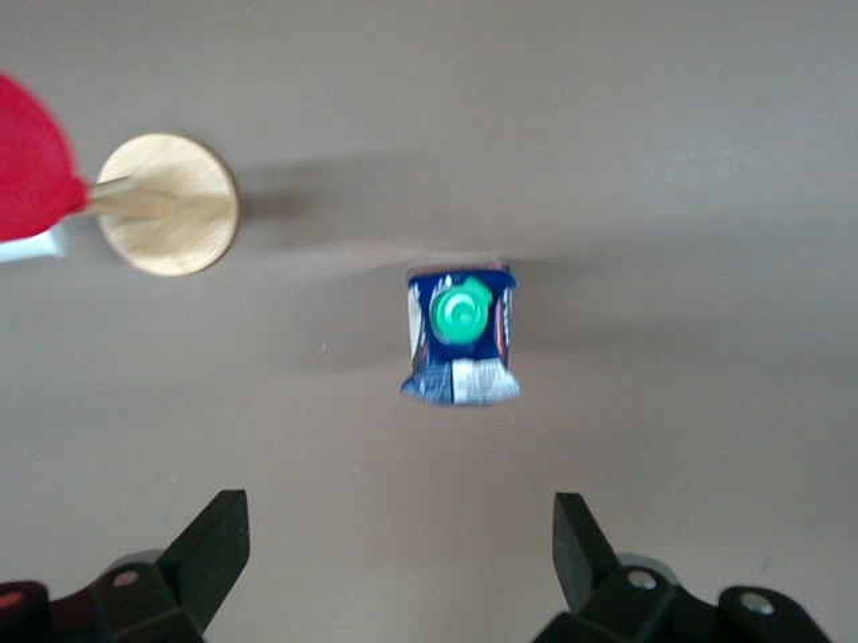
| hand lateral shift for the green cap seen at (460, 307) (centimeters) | right by 2.5 |
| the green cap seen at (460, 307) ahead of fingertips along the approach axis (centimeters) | 11.9 |
